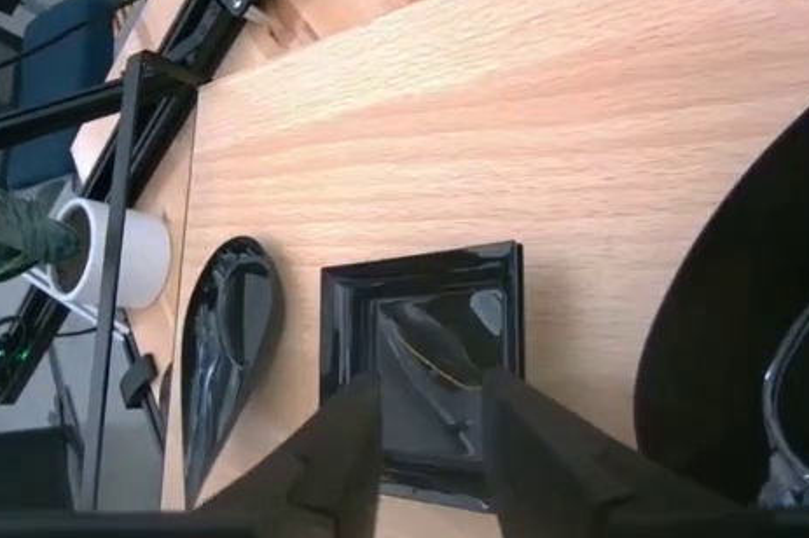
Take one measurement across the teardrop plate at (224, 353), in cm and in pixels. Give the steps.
True size ~ 9.2 cm
Edge pixels: (187, 494), (253, 240)
Size in pixels = sqrt((253 - 187)**2 + (494 - 240)**2) = 262 px
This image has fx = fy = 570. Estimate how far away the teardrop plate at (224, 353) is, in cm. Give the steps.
Depth = focal length * true size / size in pixels = 570 * 9.2 / 262 = 20.0 cm
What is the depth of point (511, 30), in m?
0.158
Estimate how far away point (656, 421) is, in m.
0.104
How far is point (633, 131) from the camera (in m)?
0.135
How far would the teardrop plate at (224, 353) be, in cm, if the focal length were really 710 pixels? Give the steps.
Depth = focal length * true size / size in pixels = 710 * 9.2 / 262 = 24.9 cm
